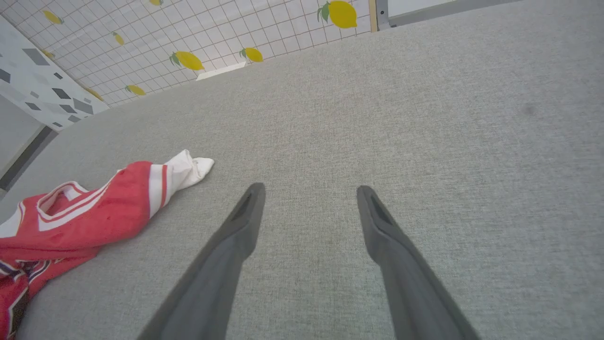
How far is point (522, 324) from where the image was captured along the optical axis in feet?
0.37

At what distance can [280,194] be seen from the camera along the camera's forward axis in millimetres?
194

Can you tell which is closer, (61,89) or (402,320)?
(402,320)

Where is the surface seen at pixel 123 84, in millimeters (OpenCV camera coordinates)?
(-793, -368, 995)

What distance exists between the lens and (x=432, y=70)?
228mm

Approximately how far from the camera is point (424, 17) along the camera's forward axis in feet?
2.78

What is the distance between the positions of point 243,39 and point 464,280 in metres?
0.90

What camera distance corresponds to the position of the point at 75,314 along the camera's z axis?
194 millimetres

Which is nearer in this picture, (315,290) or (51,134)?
(315,290)

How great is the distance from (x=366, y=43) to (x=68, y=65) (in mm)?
1272

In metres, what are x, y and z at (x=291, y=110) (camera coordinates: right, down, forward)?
(-0.013, -0.064, 0.254)

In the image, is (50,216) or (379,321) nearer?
(379,321)

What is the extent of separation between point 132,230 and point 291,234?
150mm

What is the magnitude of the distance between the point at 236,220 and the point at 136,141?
0.32 m

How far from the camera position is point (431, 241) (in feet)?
0.47

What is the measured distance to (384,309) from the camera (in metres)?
0.13

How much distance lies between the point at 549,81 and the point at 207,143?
322 millimetres

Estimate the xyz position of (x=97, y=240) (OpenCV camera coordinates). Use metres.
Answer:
(-0.186, 0.065, 0.203)

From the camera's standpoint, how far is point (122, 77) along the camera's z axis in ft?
3.16

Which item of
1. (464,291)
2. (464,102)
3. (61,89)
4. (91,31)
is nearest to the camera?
(464,291)

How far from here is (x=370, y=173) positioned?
182 mm

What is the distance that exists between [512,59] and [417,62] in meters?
0.08

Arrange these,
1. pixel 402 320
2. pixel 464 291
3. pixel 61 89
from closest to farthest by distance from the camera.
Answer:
pixel 402 320 → pixel 464 291 → pixel 61 89
